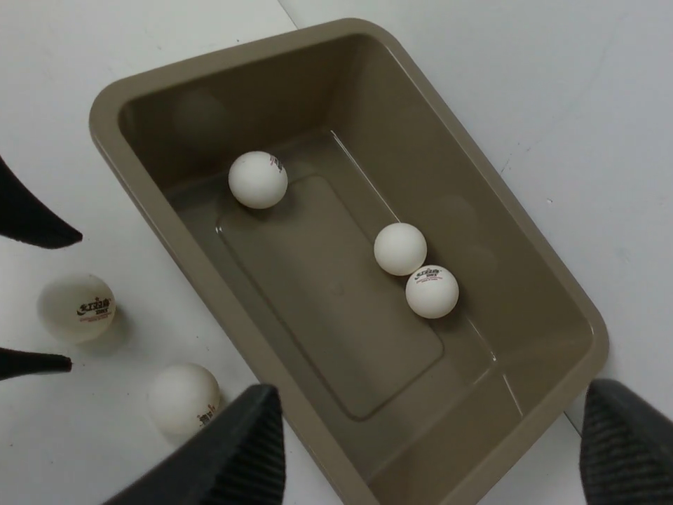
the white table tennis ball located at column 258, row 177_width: 0.039 m
